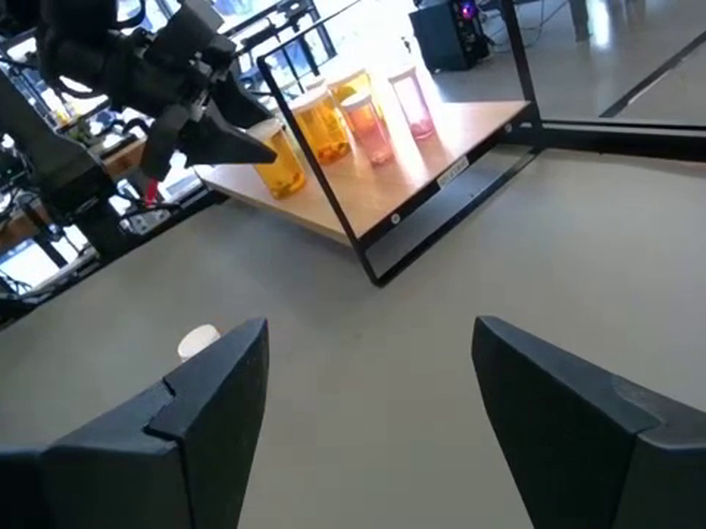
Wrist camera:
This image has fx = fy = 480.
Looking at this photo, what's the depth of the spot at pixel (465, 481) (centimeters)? 21.1 cm
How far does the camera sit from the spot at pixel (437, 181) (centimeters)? 36.3 cm
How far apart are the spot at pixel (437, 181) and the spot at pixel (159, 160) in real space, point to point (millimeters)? 216 mm
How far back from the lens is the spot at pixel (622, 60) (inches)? 101.1 in
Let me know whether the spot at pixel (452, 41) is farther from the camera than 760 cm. No
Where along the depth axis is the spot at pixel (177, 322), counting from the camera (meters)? 0.445 m
